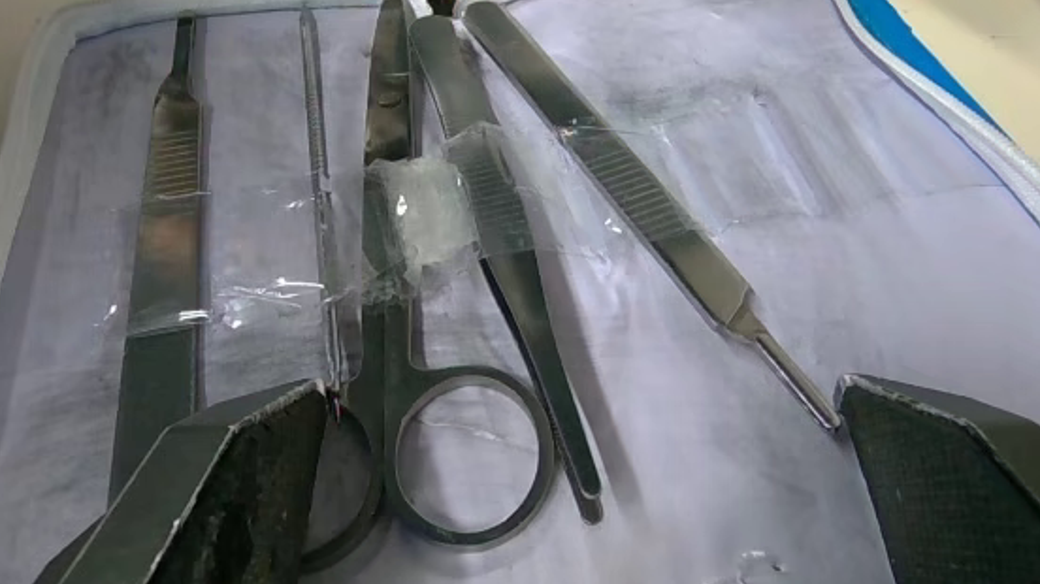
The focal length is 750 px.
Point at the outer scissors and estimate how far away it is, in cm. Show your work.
Pixel: (392, 389)
Endpoints: (357, 376), (541, 406)
Size in the image = √((541 - 357)² + (406 - 376)²) = 186 px
Actual size ≈ 2.6 cm
Depth = focal length · actual size / size in the image = 750 · 2.6 / 186 = 10.5 cm
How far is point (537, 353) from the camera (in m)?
0.105
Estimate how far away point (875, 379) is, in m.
0.092
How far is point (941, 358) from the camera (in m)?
0.103
